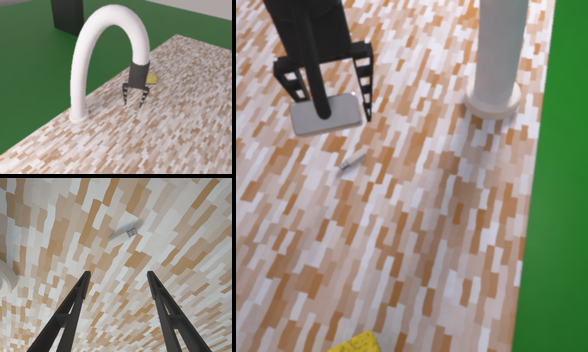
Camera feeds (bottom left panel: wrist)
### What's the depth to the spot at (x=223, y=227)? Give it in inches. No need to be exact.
~7 in.

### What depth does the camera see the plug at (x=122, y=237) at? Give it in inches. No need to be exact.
~7 in.

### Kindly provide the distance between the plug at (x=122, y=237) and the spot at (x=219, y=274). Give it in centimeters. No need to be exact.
~18 cm.

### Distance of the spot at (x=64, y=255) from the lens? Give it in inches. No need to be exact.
~8 in.

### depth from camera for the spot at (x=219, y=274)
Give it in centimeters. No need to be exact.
~22 cm.

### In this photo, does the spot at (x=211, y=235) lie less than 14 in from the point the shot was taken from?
Yes.

